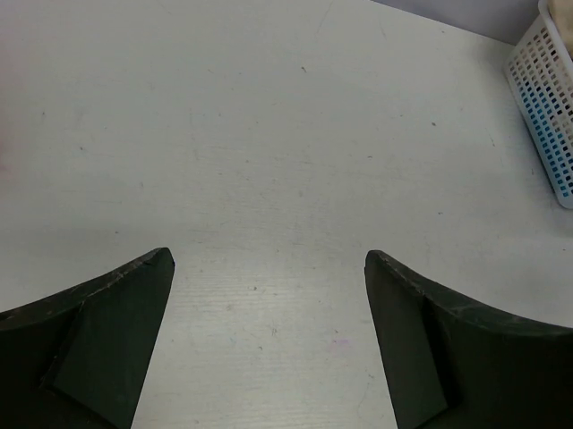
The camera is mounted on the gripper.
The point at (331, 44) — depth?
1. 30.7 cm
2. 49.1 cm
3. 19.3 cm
2.

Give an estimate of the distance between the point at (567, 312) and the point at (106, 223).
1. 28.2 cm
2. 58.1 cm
2.

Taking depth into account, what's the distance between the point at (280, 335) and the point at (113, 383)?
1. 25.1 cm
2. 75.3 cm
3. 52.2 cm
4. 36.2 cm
1.

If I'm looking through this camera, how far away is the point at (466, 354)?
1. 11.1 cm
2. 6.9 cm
2.

